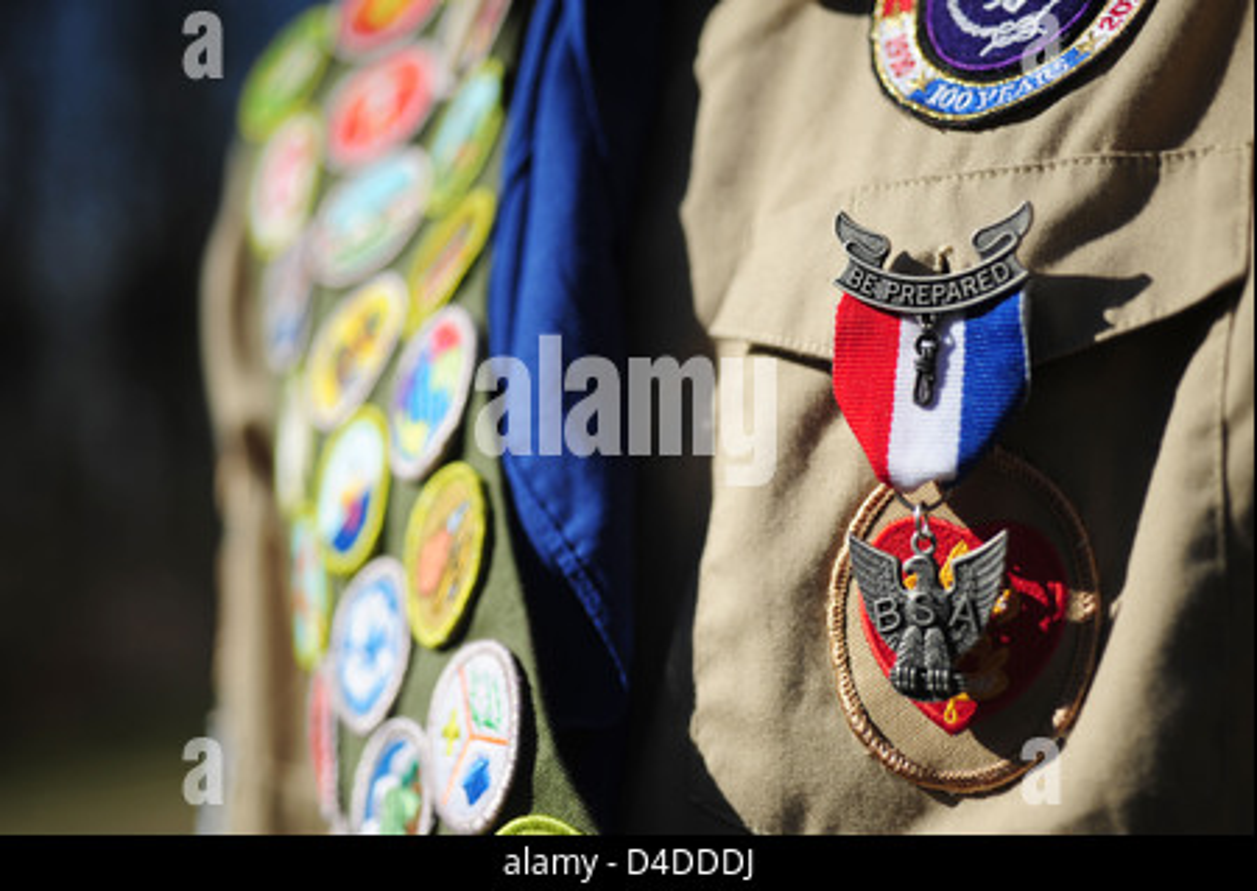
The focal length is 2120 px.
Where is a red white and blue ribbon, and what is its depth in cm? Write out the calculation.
Location: (956, 364)
Opposite edges: (900, 490), (984, 230)
Span in the image = √((984 − 900)² + (490 − 230)²) = 273 px
True span ≈ 4.8 cm
Distance = focal length × true span / span in the image = 2120 × 4.8 / 273 = 37.3 cm
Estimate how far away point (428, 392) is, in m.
0.485
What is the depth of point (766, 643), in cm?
39.8
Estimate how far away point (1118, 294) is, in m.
0.361
